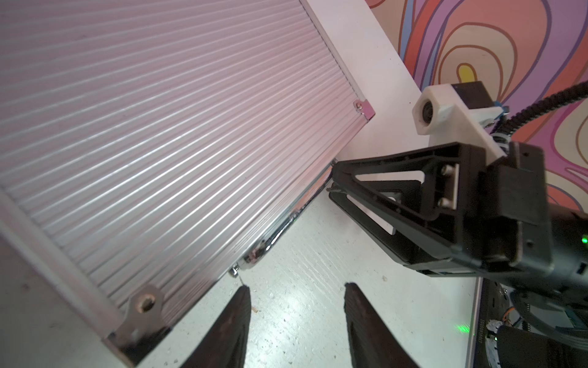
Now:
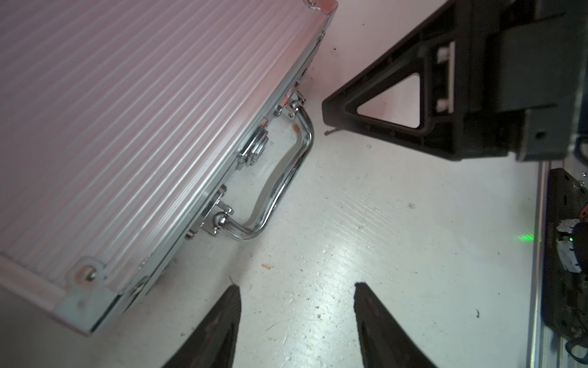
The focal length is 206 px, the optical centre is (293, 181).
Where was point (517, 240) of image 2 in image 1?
[457, 330]
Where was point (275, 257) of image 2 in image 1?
[264, 302]
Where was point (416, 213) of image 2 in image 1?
[387, 286]
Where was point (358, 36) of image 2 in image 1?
[368, 123]
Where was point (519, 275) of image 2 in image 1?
[456, 364]
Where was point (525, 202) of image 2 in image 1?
[466, 297]
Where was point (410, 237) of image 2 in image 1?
[379, 308]
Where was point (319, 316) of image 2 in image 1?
out of view
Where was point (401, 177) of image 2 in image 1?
[380, 250]
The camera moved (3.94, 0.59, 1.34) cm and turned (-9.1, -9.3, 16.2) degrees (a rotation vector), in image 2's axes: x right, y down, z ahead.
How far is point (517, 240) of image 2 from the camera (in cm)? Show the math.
Match in image 1: (457, 330)
Lens distortion: small, but non-square pixels can throw off triangulation
Estimated depth: about 24.4 cm
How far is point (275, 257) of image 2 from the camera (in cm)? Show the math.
Match in image 1: (264, 302)
Lens distortion: small, but non-square pixels can throw off triangulation
Estimated depth: about 15.8 cm
